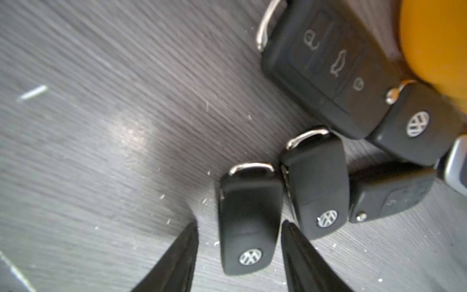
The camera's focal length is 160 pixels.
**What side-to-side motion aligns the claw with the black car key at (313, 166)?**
0.036 meters right

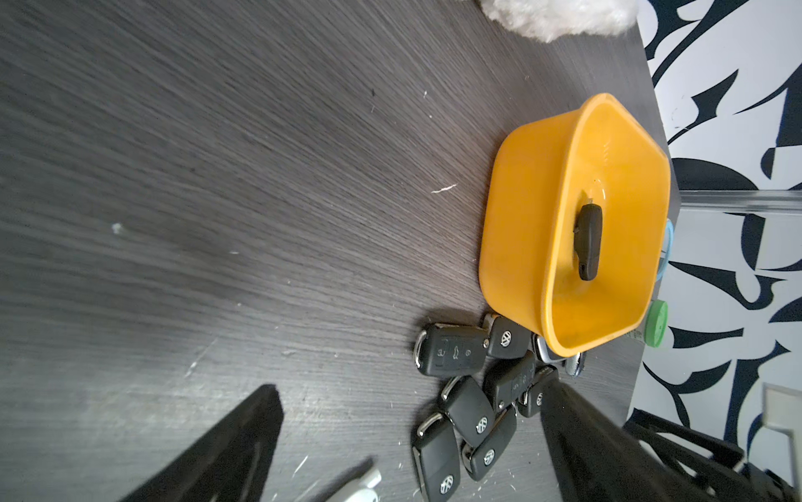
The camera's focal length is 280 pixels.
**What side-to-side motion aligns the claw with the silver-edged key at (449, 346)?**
0.029 meters right

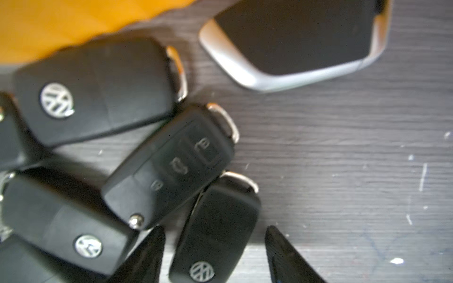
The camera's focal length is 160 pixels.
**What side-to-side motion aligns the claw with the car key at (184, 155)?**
0.016 meters left

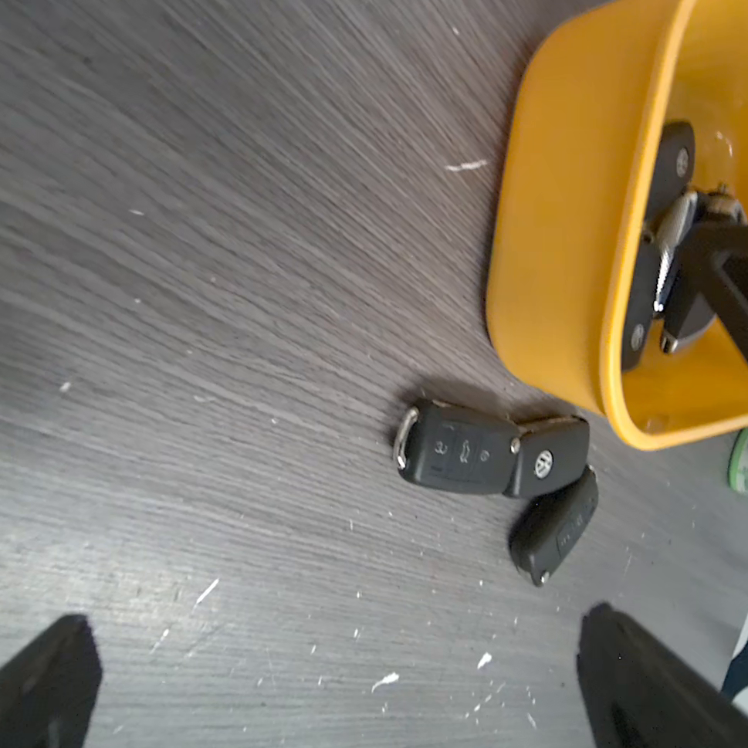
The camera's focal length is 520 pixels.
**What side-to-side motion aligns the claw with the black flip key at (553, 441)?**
0.106 meters right

